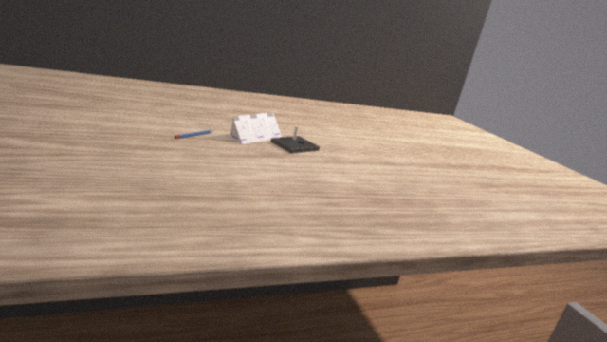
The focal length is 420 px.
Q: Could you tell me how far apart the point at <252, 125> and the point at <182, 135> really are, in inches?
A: 6 inches
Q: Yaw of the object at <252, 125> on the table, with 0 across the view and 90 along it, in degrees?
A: 52 deg
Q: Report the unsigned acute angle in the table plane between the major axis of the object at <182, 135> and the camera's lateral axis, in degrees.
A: 55 deg
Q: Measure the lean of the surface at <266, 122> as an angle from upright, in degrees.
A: 39 deg
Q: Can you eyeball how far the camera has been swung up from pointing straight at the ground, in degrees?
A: 69 deg
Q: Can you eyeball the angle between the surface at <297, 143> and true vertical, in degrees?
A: 87 deg
